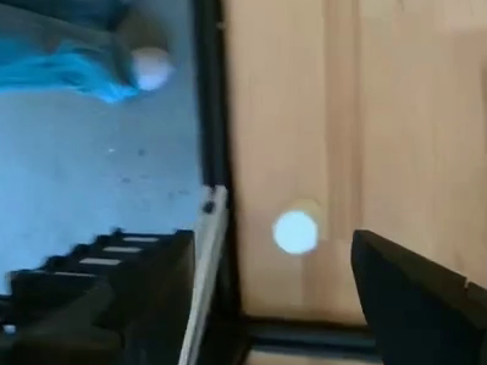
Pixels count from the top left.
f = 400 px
Question: How far ahead along the tool axis is the white cap seen at [295, 231] from the TCP?
Options: 11.5 centimeters | 24.6 centimeters
Answer: 11.5 centimeters

Question: From the jaws, how far left or right is the white cap seen at [295, 231]?
Answer: Right by 2.0 centimeters

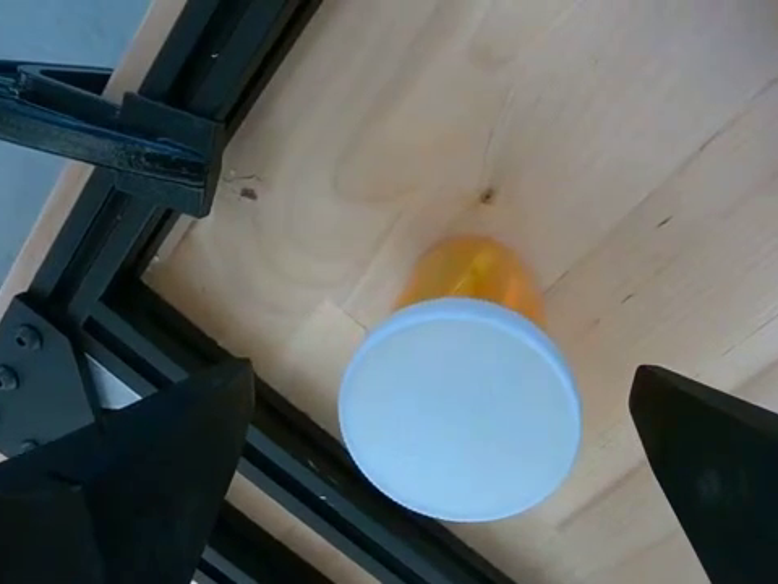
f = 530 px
Question: How far ahead along the tool axis is the orange medicine bottle from the TCP?
Options: 1.8 centimeters | 3.5 centimeters | 0.9 centimeters
Answer: 3.5 centimeters

Question: From the jaws, how far left or right is the orange medicine bottle?
Answer: Right by 1.0 centimeters

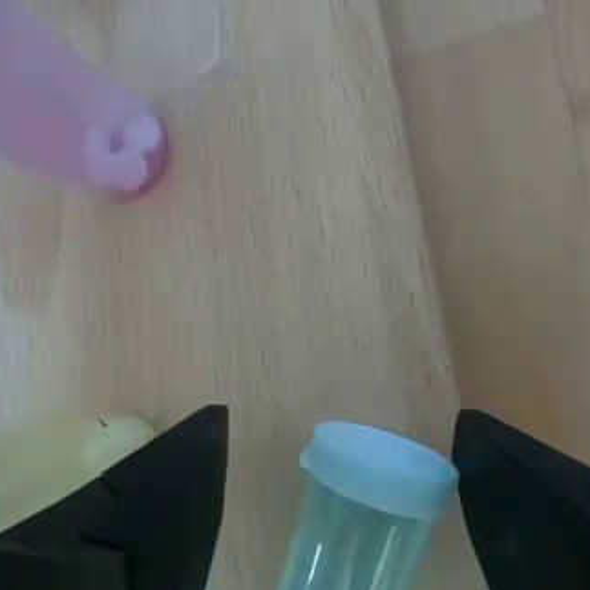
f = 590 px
Question: From the jaws, how far left or right is the green bottle?
Answer: Left by 0.1 centimeters

